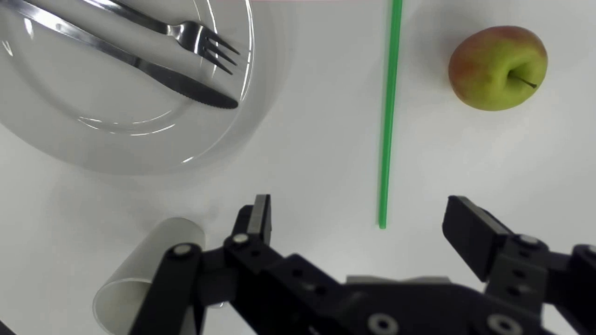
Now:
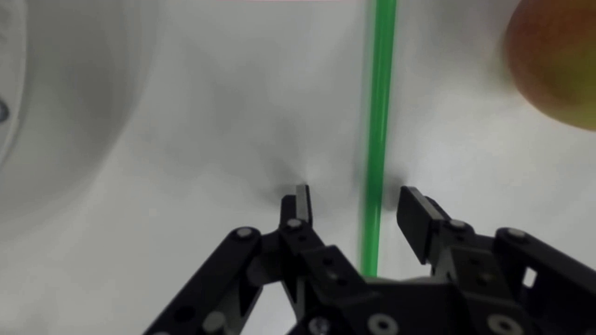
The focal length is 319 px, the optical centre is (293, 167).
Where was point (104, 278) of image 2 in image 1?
[249, 186]
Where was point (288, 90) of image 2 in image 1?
[347, 91]
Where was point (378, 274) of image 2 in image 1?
[389, 185]
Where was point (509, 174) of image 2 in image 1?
[457, 130]
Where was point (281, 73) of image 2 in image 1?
[344, 83]
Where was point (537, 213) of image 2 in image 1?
[473, 152]
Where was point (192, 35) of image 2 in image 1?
[305, 67]
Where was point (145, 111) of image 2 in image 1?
[280, 101]
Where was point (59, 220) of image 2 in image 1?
[233, 155]
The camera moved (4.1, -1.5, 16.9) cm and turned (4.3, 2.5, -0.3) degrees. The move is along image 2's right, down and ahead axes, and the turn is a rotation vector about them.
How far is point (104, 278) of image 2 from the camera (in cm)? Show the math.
Same point in image 1: (249, 186)
Lens distortion: small
Without the rotation = (249, 186) rotated by (-4.3, -2.5, 0.3) degrees = (234, 210)
Parallax in x = 234 - 104 = 130 px
Pixels from centre = 234 - 293 = -59 px
Depth = (focal length * move right - pixels from centre * move ahead) / parallax = (319 * 4.1 - (-59) * 16.9) / 130 = (1307.9 - (-997.1)) / 130 = 2305 / 130 = 17.7 cm
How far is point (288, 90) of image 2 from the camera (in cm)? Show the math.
Same point in image 1: (347, 91)
Lens distortion: small
Without the rotation = (347, 91) rotated by (-4.3, -2.5, 0.3) degrees = (332, 117)
Parallax in x = 332 - 288 = 44 px
Pixels from centre = 332 - 293 = 39 px
Depth = (focal length * move right - pixels from centre * move ahead) / parallax = (319 * 4.1 - 39 * 16.9) / 44 = (1307.9 - 659.1) / 44 = 648.8 / 44 = 14.7 cm
